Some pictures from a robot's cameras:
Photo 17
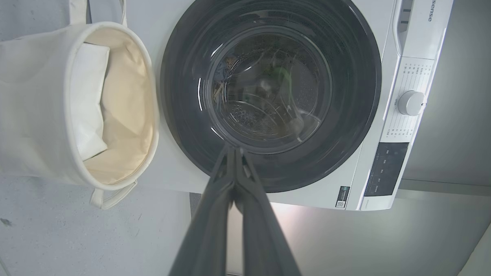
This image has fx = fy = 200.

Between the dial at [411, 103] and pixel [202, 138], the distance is 17.1 inches.
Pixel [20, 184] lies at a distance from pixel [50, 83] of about 10.2 inches.
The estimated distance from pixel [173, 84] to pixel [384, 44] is 16.5 inches.
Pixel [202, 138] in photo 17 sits 18.9 inches from the camera.
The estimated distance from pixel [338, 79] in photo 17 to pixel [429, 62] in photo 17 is 6.2 inches.
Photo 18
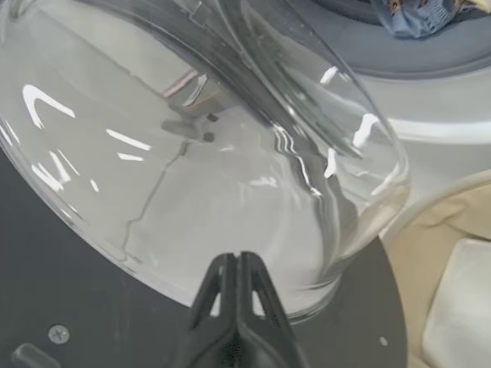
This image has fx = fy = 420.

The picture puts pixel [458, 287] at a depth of 19.3 inches.
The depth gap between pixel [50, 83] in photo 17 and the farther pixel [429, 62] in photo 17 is 4.8 inches.
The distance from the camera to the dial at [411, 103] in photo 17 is 14.5 inches.
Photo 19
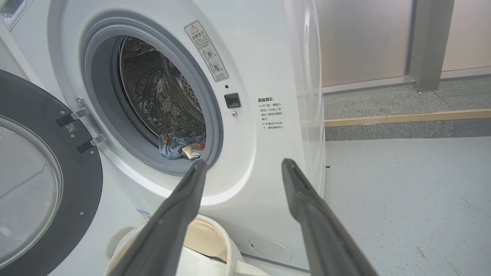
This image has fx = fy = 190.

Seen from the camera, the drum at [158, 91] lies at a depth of 25.3 inches.
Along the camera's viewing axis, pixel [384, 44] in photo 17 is 13.7 inches out.
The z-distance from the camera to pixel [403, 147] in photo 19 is 31.1 inches.
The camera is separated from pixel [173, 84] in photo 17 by 16.9 inches.
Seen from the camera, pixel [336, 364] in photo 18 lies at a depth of 8.2 inches.
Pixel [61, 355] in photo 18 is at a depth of 5.3 inches.
